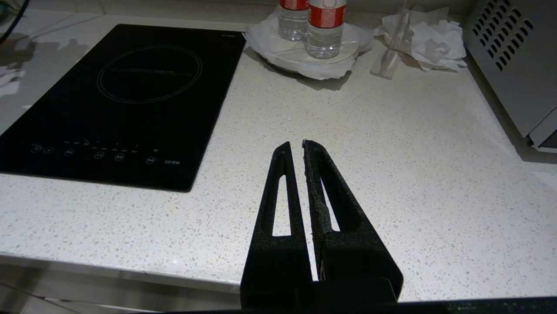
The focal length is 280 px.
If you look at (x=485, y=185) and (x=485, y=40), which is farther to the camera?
(x=485, y=40)

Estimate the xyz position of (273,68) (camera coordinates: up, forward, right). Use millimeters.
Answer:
(173, 543, -15)

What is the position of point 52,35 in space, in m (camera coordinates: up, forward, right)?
(0.269, 0.611, -0.503)

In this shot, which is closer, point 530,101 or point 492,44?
point 530,101

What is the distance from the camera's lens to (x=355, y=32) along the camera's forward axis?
1.789 ft

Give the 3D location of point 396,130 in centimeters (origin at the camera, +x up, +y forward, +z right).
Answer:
(4.4, 44.0, 18.1)

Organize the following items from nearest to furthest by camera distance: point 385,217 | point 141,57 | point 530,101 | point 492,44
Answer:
1. point 385,217
2. point 530,101
3. point 492,44
4. point 141,57

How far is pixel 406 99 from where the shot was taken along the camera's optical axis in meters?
0.49

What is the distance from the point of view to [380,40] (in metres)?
0.61

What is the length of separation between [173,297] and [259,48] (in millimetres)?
430

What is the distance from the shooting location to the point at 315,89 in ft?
1.65

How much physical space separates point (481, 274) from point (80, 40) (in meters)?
0.81

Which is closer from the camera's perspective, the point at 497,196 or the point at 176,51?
the point at 497,196

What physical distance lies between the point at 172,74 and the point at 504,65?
57.1 centimetres

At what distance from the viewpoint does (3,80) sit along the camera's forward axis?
0.50 metres

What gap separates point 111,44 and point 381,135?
0.57 metres

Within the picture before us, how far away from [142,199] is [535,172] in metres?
0.54

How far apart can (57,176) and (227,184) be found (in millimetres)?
227

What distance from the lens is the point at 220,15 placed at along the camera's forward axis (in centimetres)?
65.6

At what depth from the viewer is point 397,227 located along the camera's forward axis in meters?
0.33

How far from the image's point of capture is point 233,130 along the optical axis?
0.43 metres

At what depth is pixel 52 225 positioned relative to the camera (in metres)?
0.33

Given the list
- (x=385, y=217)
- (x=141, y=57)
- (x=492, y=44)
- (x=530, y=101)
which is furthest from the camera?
(x=141, y=57)
